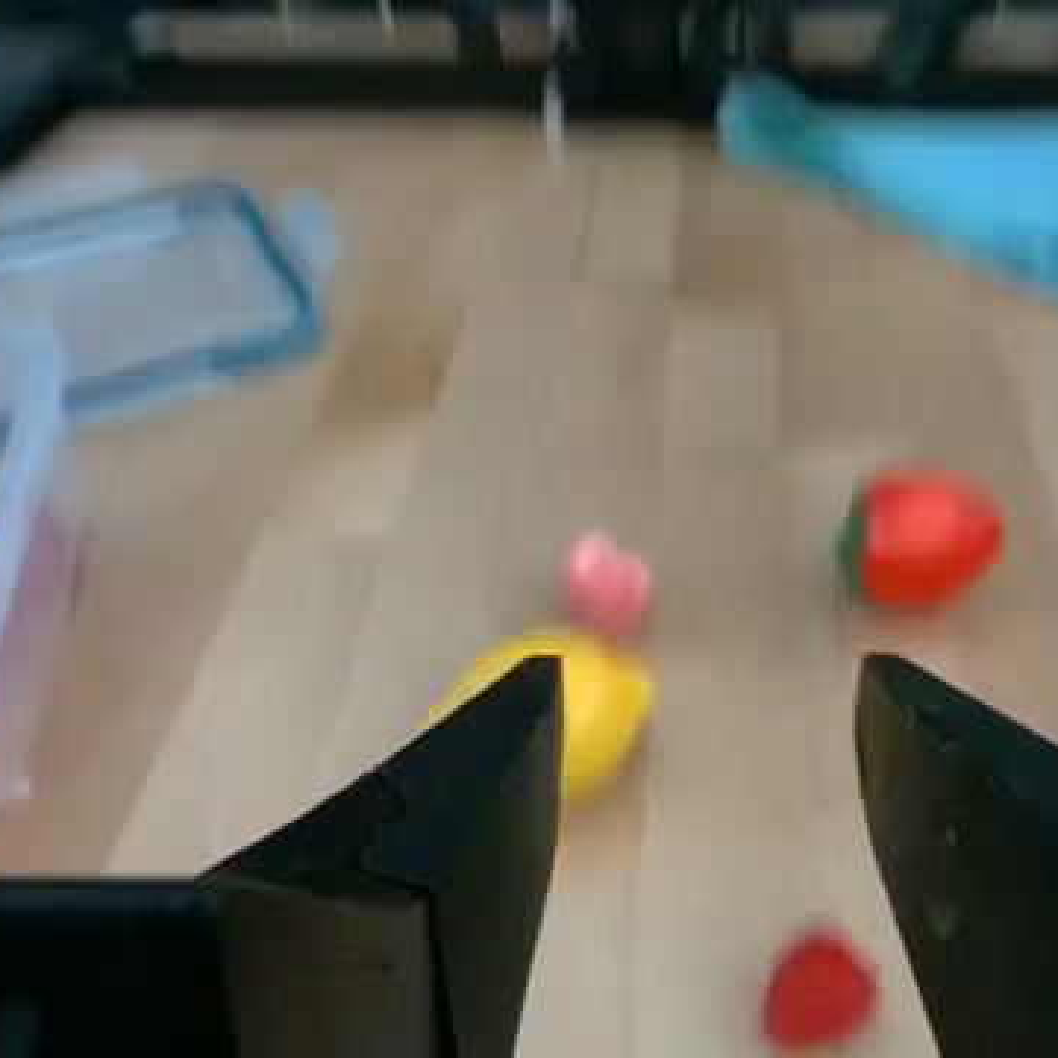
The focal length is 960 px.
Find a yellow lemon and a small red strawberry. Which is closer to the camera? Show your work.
Yellow lemon: pixel (606, 677), depth ≈ 24.4 cm
Small red strawberry: pixel (824, 985), depth ≈ 21.0 cm
Compare the depths: 21.0 < 24.4
Closer to the camera: small red strawberry
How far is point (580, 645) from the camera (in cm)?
25.2
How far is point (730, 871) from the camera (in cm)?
24.6
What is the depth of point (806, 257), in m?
0.464
